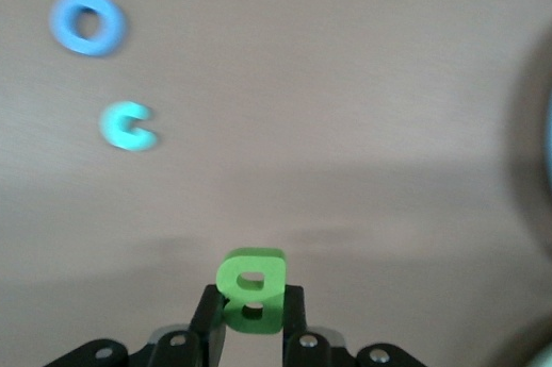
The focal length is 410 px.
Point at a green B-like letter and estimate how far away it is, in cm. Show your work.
Pixel: (262, 311)
Opposite edges: (251, 248), (251, 333)
Size in pixels = 333 - 248 = 85 px
Real size ≈ 3.2 cm
Distance = focal length × real size / size in pixels = 410 × 3.2 / 85 = 15.4 cm
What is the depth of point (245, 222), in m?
0.234
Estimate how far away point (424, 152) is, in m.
0.244
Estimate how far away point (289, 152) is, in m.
0.236
